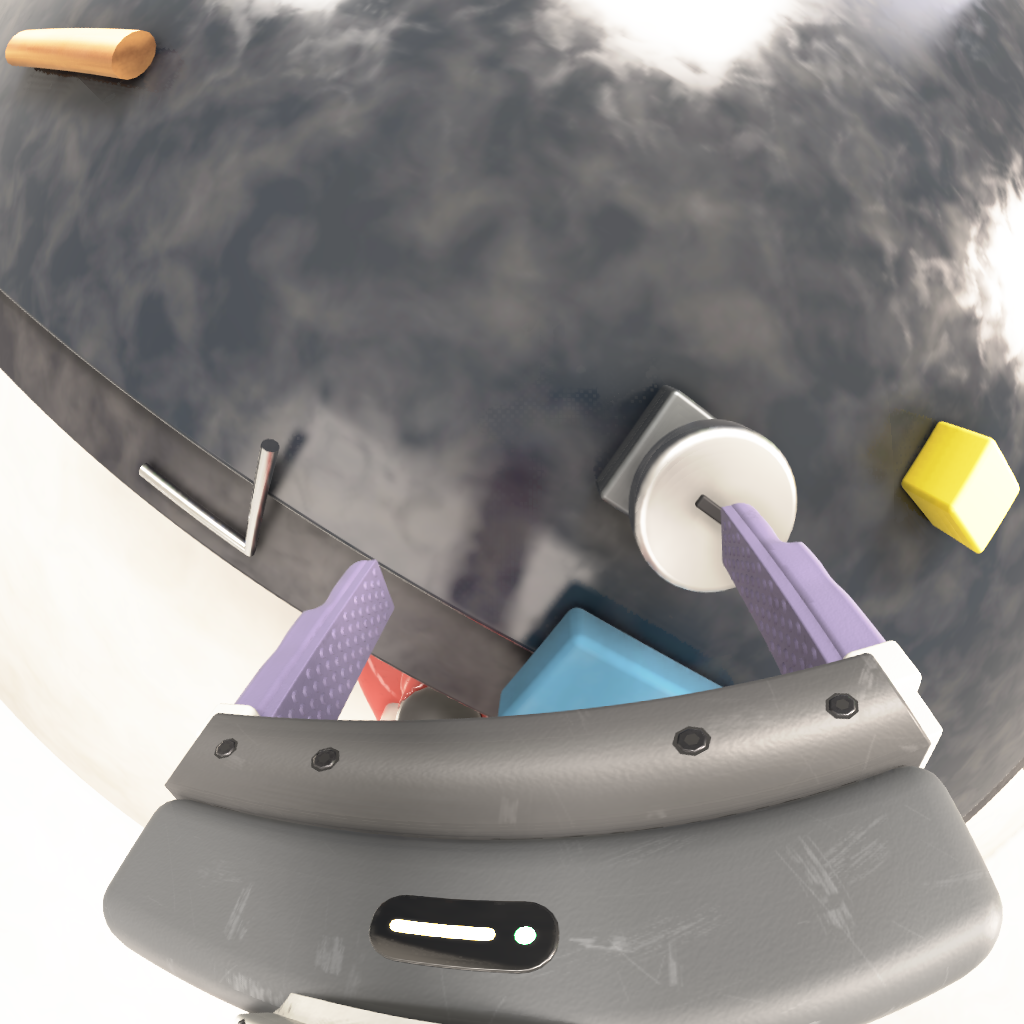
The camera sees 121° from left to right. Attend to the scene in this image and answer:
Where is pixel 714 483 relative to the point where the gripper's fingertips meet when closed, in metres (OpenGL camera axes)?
(0.060, 0.026, -0.010)

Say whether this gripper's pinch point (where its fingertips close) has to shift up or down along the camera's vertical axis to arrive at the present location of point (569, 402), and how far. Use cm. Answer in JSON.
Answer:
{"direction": "up", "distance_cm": 6.8}

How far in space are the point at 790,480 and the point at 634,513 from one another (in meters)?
0.061

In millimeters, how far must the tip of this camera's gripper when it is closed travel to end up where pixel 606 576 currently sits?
112

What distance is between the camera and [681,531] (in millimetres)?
168

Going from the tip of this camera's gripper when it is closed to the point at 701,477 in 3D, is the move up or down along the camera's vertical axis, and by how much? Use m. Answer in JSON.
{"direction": "up", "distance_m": 0.028}

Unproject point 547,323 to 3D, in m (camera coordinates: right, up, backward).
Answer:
(0.016, 0.087, -0.213)

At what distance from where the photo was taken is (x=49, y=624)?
4.668 feet

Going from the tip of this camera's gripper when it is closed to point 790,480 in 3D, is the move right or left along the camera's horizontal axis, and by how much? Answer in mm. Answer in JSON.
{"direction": "right", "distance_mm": 91}

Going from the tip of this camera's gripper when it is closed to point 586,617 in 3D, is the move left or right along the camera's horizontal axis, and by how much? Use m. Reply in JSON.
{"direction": "right", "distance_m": 0.028}

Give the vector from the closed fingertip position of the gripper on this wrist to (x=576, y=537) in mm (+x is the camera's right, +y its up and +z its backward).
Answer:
(22, 3, -97)

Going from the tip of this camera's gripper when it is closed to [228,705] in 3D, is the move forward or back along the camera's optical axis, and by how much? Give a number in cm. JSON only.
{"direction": "back", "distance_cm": 6.2}

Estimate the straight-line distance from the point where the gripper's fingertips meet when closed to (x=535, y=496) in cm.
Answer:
9.4

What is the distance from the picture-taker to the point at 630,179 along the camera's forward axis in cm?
18.5

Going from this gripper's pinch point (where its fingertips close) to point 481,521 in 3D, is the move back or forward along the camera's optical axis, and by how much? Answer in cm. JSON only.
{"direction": "forward", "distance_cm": 9.7}

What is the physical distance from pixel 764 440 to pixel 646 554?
60mm

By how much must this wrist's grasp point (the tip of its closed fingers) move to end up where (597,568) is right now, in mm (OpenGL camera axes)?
(34, -14, -102)

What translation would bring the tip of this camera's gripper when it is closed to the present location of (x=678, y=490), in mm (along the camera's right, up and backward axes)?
(47, 23, -12)

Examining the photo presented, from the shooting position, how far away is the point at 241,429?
0.787 feet

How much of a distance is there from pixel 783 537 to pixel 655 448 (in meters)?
0.061
